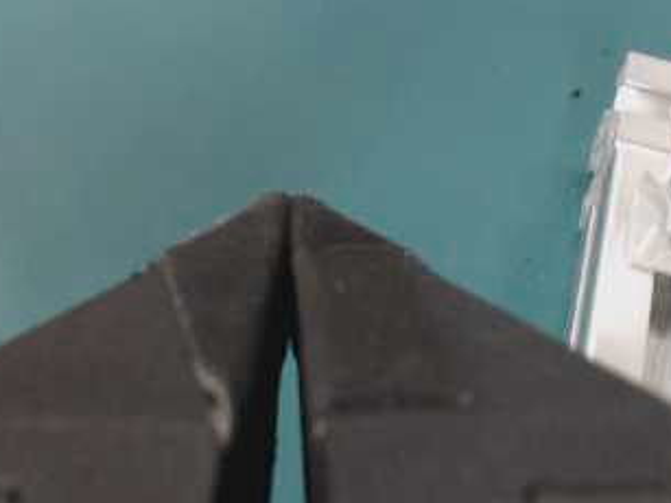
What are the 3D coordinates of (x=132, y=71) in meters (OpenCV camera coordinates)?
(-0.047, -0.042, 0.327)

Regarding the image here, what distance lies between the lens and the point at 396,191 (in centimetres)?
31.4

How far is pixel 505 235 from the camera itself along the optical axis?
310 millimetres

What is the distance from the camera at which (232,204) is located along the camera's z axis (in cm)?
30.5

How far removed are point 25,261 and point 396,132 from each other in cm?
9.1

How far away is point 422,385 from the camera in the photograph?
9.2cm

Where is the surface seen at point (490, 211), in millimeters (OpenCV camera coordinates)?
(34, -9, 314)

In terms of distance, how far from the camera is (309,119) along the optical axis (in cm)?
32.5

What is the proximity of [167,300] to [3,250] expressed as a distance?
189 millimetres

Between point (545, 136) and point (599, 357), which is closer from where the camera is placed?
point (599, 357)

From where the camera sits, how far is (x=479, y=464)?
83 mm

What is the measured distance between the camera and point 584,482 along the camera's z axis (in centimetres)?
8.2

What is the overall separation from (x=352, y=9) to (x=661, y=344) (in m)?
0.129

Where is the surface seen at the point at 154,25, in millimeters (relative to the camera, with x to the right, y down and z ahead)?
(-43, -54, 338)

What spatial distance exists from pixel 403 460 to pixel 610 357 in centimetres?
17.8

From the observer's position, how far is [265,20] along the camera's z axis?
0.344 metres

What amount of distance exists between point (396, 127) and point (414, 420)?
242mm

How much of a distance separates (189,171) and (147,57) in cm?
3.7

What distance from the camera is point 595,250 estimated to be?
284mm
